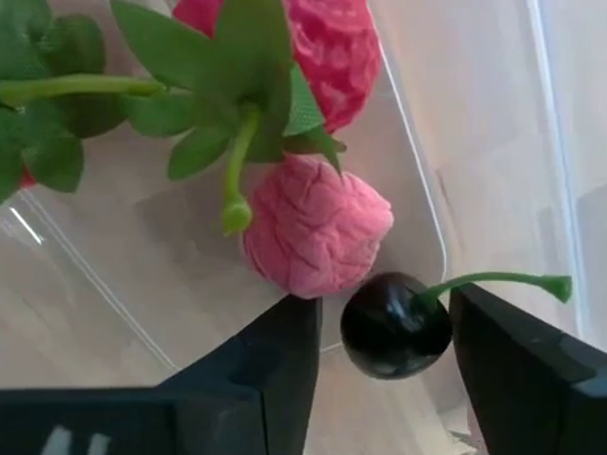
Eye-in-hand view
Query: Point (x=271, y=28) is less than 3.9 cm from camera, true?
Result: nope
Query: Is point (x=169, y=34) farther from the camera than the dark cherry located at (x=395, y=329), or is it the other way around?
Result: the dark cherry located at (x=395, y=329)
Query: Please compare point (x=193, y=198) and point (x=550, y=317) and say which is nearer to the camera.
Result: point (x=193, y=198)
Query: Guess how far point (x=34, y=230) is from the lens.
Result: 10.2 cm
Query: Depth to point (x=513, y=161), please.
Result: 10.0 cm
